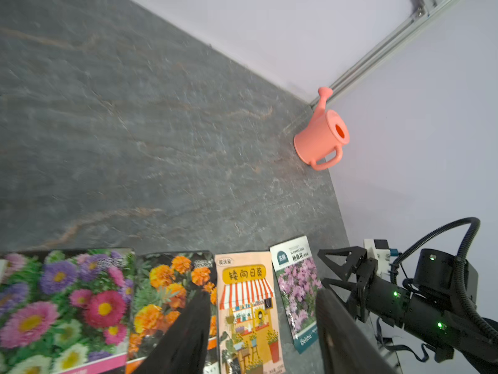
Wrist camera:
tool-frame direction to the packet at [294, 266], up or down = Down
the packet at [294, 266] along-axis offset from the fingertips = 25.1 centimeters
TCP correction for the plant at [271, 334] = Right: 2.1 centimeters; down: 27.2 centimeters
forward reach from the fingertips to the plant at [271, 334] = 14.1 centimeters
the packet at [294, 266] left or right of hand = Right
